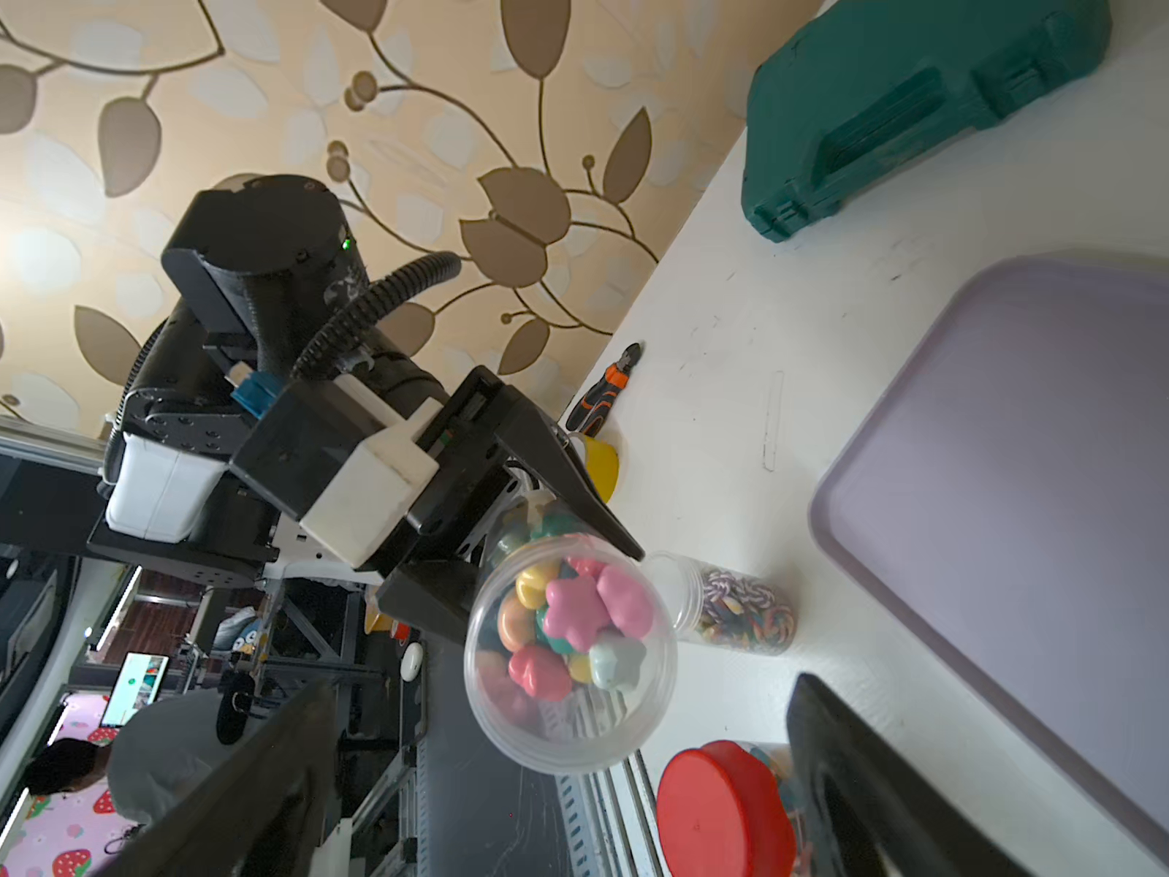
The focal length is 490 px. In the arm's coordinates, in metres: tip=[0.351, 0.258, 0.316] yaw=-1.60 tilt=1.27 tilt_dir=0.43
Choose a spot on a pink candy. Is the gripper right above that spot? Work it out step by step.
Pink candy: pixel (622, 592)
Going straight down, the gripper lands at: (1057, 744)
Error right in the picture: about -0.025 m
Error up in the picture: about 0.033 m
Picture right, in the arm's axes = (cos(yaw), sin(yaw)) = (cos(-1.60), sin(-1.60)) = (-0.029, -1.000)
Picture up, in the arm's axes = (-sin(yaw), cos(yaw)) = (1.000, -0.029)
Move = error right * picture right + error up * picture up = -0.025 * (-0.029, -1.000) + 0.033 * (1.000, -0.029) = (0.034, 0.024) m
Goal = tip + move = (0.351, 0.258) + (0.034, 0.024) = (0.385, 0.282) m
Length of the move = sqrt(0.034^2 + 0.024^2) = 0.042 m
Lined up (within 0.02 m)? 0.042 >= 0.02, so no
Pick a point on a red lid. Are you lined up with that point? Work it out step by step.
Red lid: pixel (724, 824)
Going straight down, the gripper lands at: (1057, 744)
Error right in the picture: about -0.112 m
Error up in the picture: about -0.032 m
Picture right, in the arm's axes = (cos(yaw), sin(yaw)) = (cos(-1.60), sin(-1.60)) = (-0.029, -1.000)
Picture up, in the arm's axes = (-sin(yaw), cos(yaw)) = (1.000, -0.029)
Move = error right * picture right + error up * picture up = -0.112 * (-0.029, -1.000) + (-0.032) * (1.000, -0.029) = (-0.029, 0.113) m
Goal = tip + move = (0.351, 0.258) + (-0.029, 0.113) = (0.322, 0.371) m
Length of the move = sqrt((-0.029)^2 + 0.113^2) = 0.117 m
Lined up (within 0.02 m)? 0.117 >= 0.02, so no
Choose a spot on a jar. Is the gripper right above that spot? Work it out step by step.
Jar: pixel (729, 610)
Going straight down, the gripper lands at: (1057, 744)
Error right in the picture: about -0.128 m
Error up in the picture: about 0.076 m
Picture right, in the arm's axes = (cos(yaw), sin(yaw)) = (cos(-1.60), sin(-1.60)) = (-0.029, -1.000)
Picture up, in the arm's axes = (-sin(yaw), cos(yaw)) = (1.000, -0.029)
Move = error right * picture right + error up * picture up = -0.128 * (-0.029, -1.000) + 0.076 * (1.000, -0.029) = (0.080, 0.126) m
Goal = tip + move = (0.351, 0.258) + (0.080, 0.126) = (0.431, 0.384) m
Length of the move = sqrt(0.080^2 + 0.126^2) = 0.149 m
Lined up (within 0.02 m)? 0.149 >= 0.02, so no
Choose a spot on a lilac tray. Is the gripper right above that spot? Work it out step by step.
Lilac tray: pixel (1026, 503)
Going straight down, the gripper lands at: (1057, 744)
Error right in the picture: about 0.032 m, after correcting for the viewing angle (in raw pixels, the point is left of the landing spot)
Error up in the picture: about 0.110 m
Picture right, in the arm's axes = (cos(yaw), sin(yaw)) = (cos(-1.60), sin(-1.60)) = (-0.029, -1.000)
Picture up, in the arm's axes = (-sin(yaw), cos(yaw)) = (1.000, -0.029)
Move = error right * picture right + error up * picture up = 0.032 * (-0.029, -1.000) + 0.110 * (1.000, -0.029) = (0.109, -0.035) m
Goal = tip + move = (0.351, 0.258) + (0.109, -0.035) = (0.460, 0.223) m
Length of the move = sqrt(0.109^2 + (-0.035)^2) = 0.114 m
Lined up (within 0.02 m)? 0.114 >= 0.02, so no
